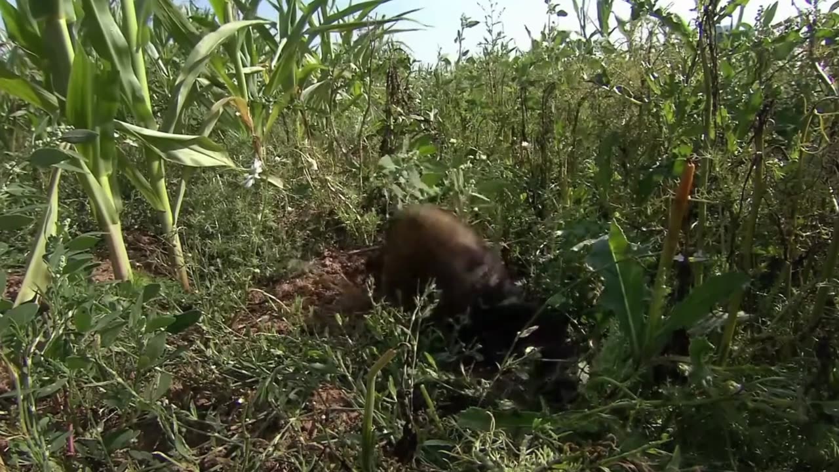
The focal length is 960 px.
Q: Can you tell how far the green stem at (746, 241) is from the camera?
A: 110.5 centimetres.
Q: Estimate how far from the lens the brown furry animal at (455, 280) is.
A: 121.4 centimetres.
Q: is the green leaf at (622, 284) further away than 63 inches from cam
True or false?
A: False.
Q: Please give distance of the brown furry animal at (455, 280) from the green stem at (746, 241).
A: 35.1 centimetres.
